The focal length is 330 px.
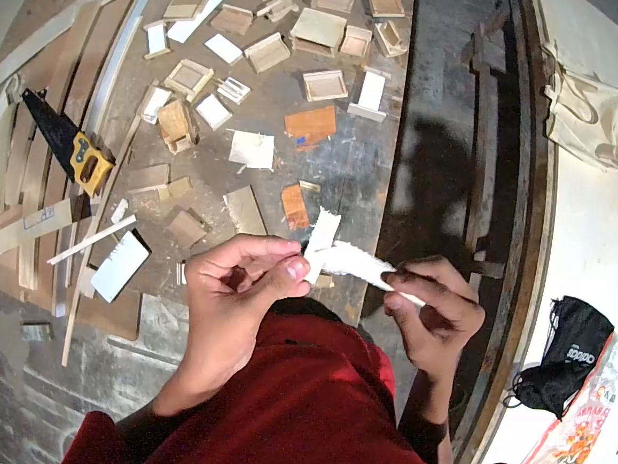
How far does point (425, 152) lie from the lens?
1372 mm

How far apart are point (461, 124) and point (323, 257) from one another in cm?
142.1

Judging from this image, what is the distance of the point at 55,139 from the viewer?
587 mm

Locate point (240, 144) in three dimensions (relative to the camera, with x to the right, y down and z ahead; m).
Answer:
(-0.143, -0.186, 0.673)

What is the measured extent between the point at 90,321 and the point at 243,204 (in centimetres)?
46.9

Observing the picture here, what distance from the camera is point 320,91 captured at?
660mm

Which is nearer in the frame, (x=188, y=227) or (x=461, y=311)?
(x=461, y=311)

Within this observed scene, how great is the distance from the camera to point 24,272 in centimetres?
56.8

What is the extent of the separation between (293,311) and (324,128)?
38.3 cm

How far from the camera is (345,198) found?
66.7cm

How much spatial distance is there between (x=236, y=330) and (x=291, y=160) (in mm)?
493

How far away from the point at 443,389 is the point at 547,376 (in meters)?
0.654

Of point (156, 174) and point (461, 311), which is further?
point (156, 174)

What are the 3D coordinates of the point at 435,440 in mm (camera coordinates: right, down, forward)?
(160, 255, 329)

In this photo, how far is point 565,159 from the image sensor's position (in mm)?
676

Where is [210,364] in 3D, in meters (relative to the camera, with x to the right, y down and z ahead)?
(-0.076, 0.101, 0.233)

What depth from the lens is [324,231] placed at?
24.8cm

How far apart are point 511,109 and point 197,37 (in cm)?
154.8

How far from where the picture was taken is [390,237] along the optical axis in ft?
4.647

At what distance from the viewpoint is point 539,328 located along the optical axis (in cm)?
67.9
